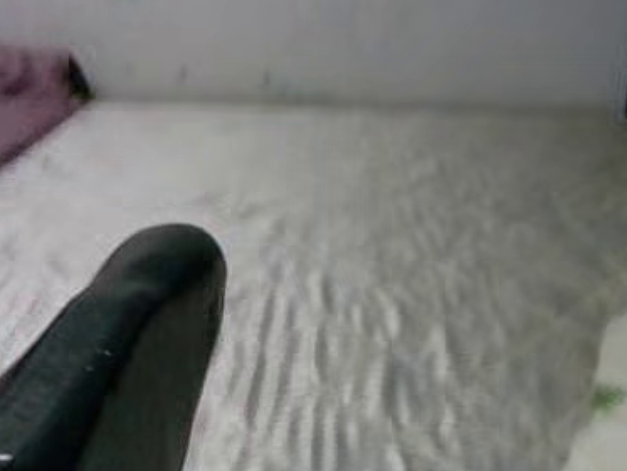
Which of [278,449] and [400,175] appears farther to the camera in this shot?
[400,175]

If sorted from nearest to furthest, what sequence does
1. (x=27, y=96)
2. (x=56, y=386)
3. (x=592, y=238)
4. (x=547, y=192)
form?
(x=56, y=386) → (x=592, y=238) → (x=547, y=192) → (x=27, y=96)

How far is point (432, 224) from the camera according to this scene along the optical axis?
1.03 metres

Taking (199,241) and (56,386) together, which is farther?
(199,241)

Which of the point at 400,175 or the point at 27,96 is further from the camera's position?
the point at 27,96

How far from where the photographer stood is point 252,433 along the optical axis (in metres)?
0.65

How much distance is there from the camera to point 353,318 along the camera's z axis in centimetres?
81.1

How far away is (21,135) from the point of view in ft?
4.28

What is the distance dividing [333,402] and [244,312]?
0.630ft

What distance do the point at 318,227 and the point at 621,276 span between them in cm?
44.1

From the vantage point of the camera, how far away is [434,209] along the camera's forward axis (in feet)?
3.55

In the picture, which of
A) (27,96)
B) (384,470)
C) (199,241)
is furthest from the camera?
(27,96)

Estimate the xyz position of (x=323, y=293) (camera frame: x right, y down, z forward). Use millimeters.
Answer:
(14, 74, 861)

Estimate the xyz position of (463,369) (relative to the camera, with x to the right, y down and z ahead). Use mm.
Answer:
(162, 145, 721)

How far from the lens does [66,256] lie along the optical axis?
95.4 cm

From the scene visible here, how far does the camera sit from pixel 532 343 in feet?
2.50

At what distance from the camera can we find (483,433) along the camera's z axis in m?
0.64

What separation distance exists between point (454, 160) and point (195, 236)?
121.3cm

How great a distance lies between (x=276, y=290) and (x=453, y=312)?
223mm

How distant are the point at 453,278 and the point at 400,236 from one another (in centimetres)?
13.1

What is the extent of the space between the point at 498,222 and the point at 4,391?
1.02 meters

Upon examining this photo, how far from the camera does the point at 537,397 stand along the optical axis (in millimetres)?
681

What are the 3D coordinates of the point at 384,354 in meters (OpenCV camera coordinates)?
(0.079, 0.132, 0.748)
